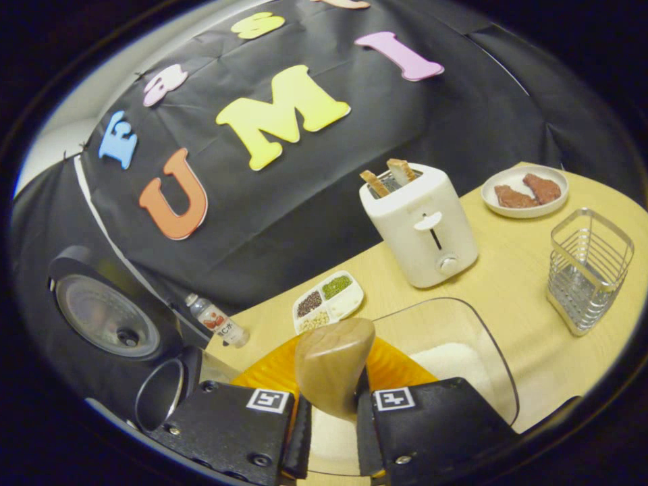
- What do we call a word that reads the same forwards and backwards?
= A word that reads the same in both directions is called a palindrome.
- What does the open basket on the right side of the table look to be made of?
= Metal wire
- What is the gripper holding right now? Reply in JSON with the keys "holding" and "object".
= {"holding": true, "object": "rounded wooden piece, possibly a handle"}
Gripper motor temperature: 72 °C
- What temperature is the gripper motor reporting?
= 72 °C
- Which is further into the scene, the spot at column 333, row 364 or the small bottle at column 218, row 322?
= small bottle
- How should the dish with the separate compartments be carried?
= Keep it level to avoid spills
